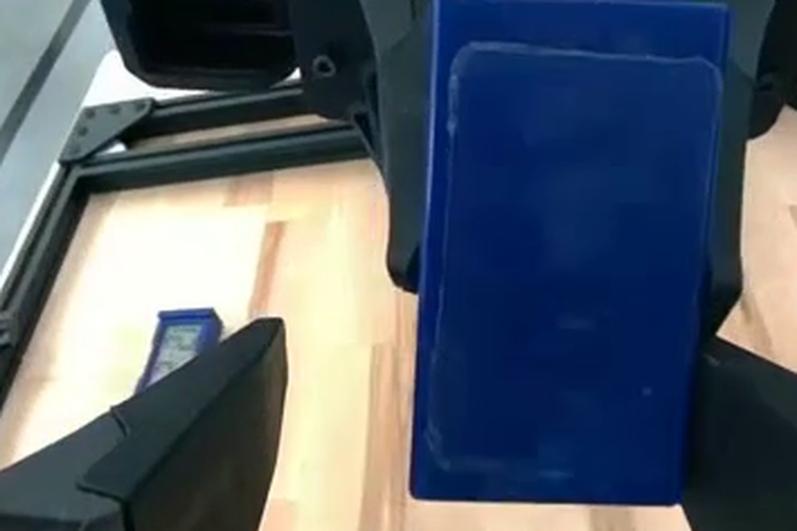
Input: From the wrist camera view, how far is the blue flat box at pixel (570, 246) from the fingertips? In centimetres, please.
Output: 3.3cm
